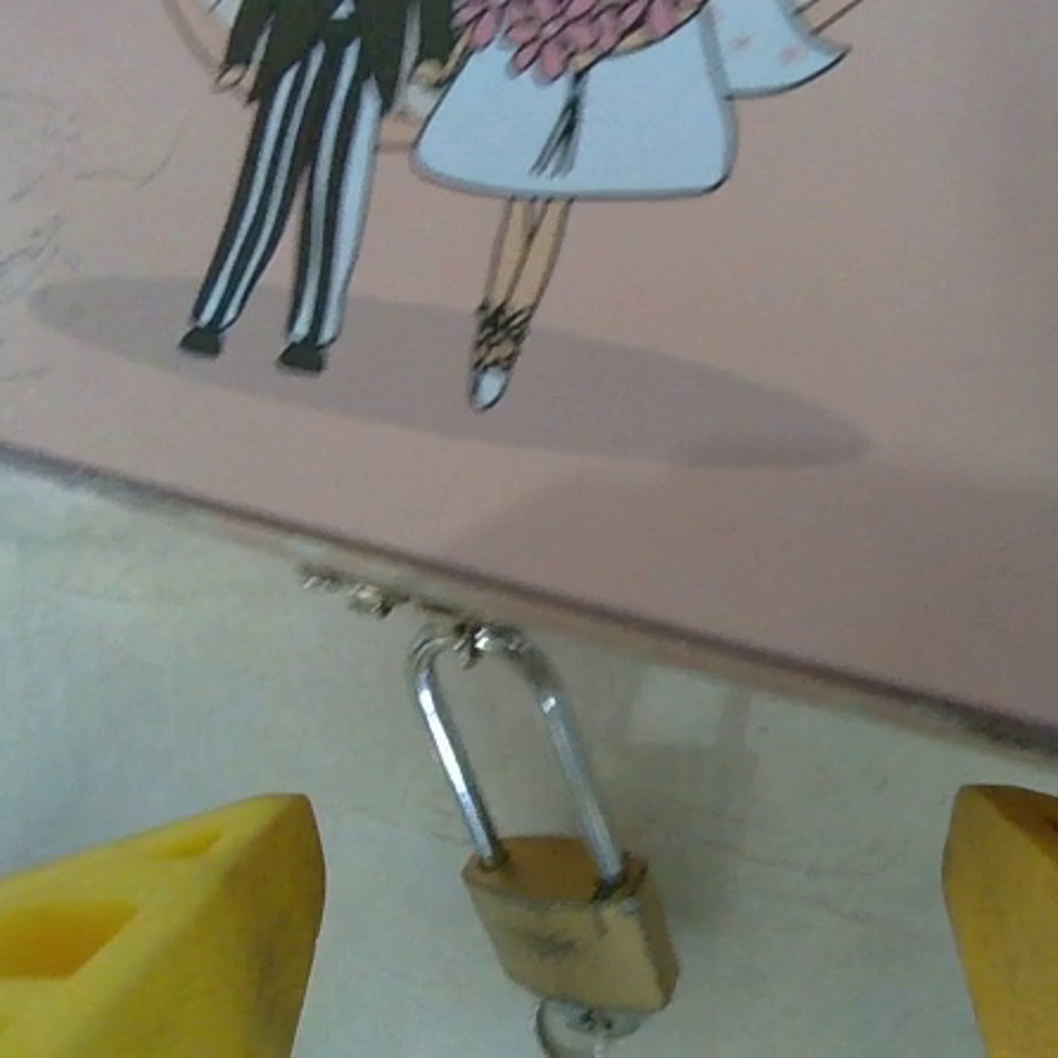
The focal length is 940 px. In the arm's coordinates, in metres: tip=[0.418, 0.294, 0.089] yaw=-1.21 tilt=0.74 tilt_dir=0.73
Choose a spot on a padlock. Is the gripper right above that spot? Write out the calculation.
Padlock: at (570, 909)
Going straight down, the gripper lands at: (762, 781)
Offset right in the picture ≈ -0.026 m
Offset up in the picture ≈ -0.017 m
Picture right, in the arm's axes = (cos(yaw), sin(yaw)) = (cos(-1.21), sin(-1.21)) = (0.353, -0.936)
Picture up, in the arm's axes = (-sin(yaw), cos(yaw)) = (0.936, 0.353)
Move = offset right * picture right + offset up * picture up = -0.026 * (0.353, -0.936) + (-0.017) * (0.936, 0.353) = (-0.025, 0.018) m
Goal = tip + move = (0.418, 0.294) + (-0.025, 0.018) = (0.393, 0.312) m
Length of the move = sqrt((-0.025)^2 + 0.018^2) = 0.031 m
Lined up (within 0.02 m)? 0.031 >= 0.02, so no
